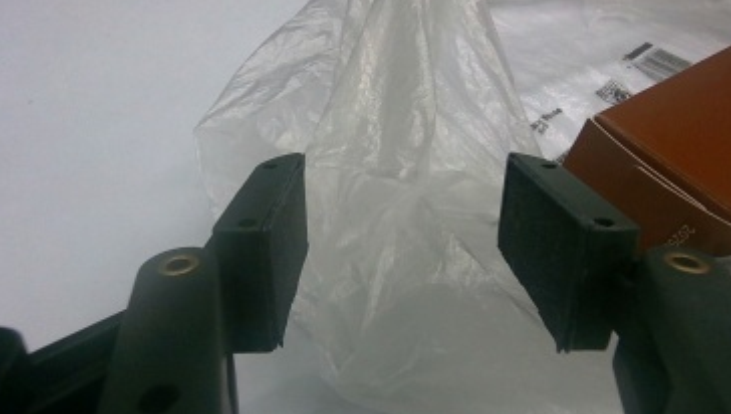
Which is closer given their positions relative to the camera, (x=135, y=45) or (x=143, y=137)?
(x=143, y=137)

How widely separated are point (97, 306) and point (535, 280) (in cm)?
13.1

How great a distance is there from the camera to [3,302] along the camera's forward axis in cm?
13.9

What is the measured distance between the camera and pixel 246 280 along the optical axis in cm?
7.8

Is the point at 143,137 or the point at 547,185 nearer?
the point at 547,185

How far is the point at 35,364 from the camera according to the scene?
63mm

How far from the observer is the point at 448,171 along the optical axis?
0.173 meters

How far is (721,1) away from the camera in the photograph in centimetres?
24.6

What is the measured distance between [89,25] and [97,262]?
0.159 meters

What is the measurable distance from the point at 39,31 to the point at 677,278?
295 mm

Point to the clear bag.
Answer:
(402, 161)

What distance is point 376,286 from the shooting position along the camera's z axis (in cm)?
14.2

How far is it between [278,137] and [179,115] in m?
0.070

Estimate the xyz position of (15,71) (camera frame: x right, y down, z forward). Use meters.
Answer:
(-0.167, -0.065, 0.210)

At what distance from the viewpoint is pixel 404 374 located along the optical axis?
0.128m

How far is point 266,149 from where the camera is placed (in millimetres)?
153

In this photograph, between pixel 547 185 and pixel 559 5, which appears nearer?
pixel 547 185

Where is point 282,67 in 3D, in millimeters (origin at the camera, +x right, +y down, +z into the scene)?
(-30, -51, 158)
